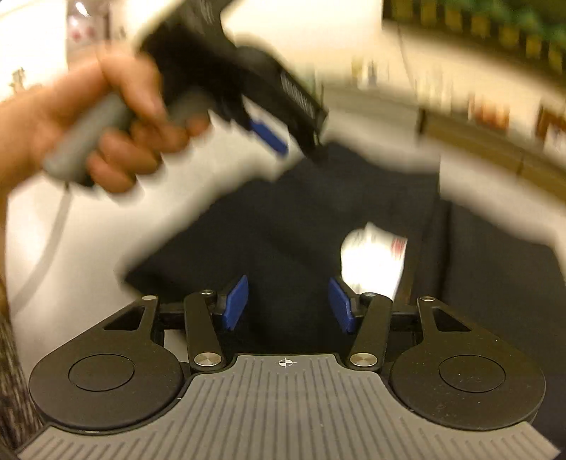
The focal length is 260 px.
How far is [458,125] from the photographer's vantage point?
3.486 ft

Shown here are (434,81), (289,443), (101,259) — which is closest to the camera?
(289,443)

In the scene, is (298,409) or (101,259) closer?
(298,409)

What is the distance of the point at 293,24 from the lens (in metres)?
1.63

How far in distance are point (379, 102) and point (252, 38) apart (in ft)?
4.69

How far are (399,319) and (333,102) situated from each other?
5.345ft

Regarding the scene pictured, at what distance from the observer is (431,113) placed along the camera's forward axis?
1.14m

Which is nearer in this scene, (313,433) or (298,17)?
(313,433)

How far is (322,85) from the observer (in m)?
1.58

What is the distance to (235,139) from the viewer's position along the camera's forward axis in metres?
0.48

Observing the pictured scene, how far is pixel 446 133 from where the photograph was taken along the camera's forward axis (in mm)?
1127

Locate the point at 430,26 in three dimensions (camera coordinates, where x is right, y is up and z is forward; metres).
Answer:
(0.853, 1.206, 1.054)

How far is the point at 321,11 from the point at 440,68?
0.97 m

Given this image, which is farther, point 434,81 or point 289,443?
point 434,81

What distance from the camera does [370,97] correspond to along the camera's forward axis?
1319 millimetres

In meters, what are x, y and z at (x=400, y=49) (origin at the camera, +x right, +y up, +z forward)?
(0.731, 1.162, 1.314)

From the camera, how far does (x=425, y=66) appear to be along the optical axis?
4.199 ft

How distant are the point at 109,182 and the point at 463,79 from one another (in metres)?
1.81

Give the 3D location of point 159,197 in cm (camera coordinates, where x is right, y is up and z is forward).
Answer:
(-17.2, 3.9, 32.0)

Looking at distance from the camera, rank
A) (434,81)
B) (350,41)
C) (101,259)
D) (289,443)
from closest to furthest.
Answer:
(289,443) → (101,259) → (434,81) → (350,41)

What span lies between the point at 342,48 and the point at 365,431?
204.0 cm

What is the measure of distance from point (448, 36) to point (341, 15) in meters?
0.78

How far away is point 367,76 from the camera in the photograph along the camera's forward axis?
1497 millimetres
